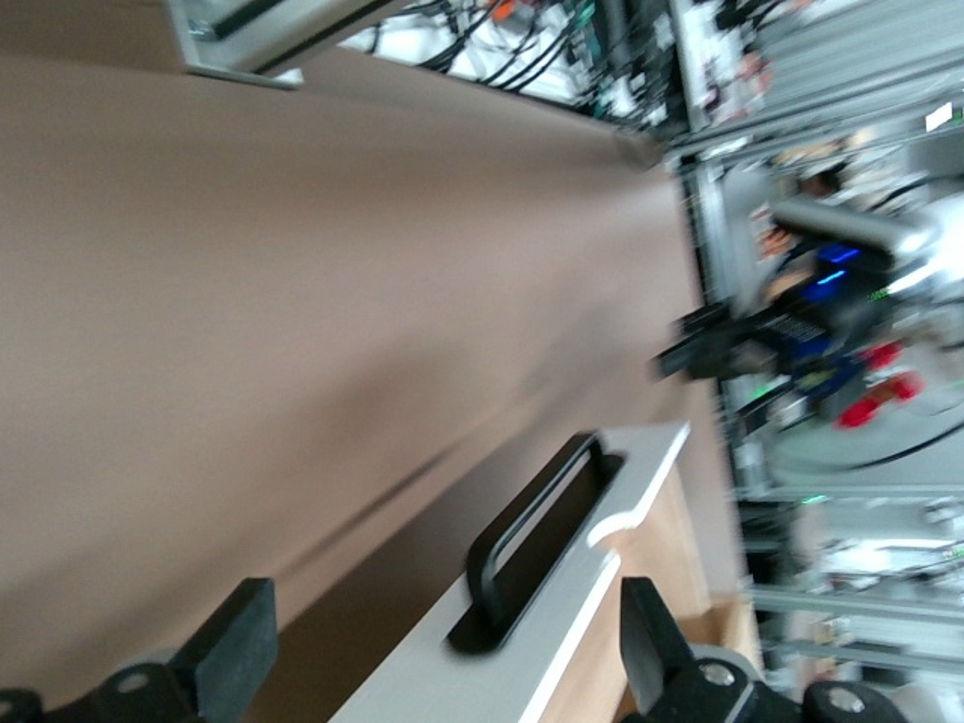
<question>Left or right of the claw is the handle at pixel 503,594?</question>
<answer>right</answer>
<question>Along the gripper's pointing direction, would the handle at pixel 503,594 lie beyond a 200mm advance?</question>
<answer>no</answer>
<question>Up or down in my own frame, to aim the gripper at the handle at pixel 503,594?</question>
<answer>down</answer>
